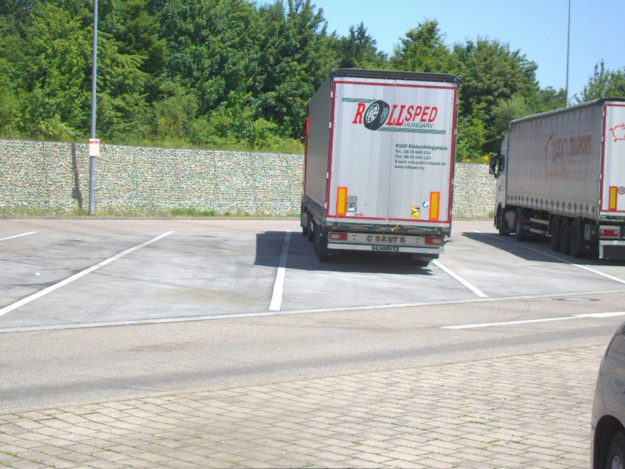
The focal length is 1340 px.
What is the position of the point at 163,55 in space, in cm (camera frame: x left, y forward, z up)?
(618, 5555, 737)

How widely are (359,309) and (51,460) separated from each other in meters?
12.8

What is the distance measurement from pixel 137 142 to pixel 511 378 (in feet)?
137

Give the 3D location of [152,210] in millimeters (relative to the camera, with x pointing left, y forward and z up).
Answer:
(5973, 50114, 890)

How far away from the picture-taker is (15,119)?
4863 centimetres

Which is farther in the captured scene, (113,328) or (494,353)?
(113,328)

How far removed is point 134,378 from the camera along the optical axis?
1121 centimetres

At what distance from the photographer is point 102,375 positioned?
1156cm

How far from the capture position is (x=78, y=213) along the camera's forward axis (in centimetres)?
4632

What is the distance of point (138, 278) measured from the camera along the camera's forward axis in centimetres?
2306

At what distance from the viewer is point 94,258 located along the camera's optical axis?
1073 inches

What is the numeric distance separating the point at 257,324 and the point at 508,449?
29.9 ft

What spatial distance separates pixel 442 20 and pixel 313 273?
151 ft

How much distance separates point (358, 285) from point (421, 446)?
1564 cm

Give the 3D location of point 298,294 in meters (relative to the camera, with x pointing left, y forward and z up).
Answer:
(0.23, 21.68, -0.96)

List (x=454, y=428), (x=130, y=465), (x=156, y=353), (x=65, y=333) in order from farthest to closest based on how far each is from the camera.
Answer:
(x=65, y=333) > (x=156, y=353) > (x=454, y=428) > (x=130, y=465)

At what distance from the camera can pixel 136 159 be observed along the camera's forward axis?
5006 centimetres

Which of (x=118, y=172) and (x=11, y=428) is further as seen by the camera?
(x=118, y=172)

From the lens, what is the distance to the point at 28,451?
7.37 m

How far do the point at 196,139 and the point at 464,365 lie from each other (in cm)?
4206

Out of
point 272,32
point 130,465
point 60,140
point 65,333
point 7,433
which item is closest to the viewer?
point 130,465

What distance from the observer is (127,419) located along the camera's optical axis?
834 cm

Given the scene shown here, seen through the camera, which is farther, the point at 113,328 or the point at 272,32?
the point at 272,32
